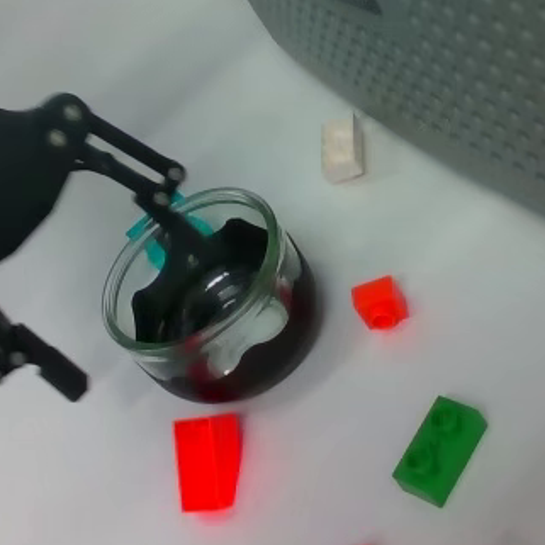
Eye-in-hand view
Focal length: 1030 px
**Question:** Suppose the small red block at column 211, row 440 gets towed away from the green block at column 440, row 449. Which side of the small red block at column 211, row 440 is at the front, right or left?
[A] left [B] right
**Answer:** [A] left

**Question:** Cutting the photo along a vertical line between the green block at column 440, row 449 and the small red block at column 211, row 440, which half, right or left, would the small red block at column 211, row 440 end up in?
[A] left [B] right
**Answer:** [A] left

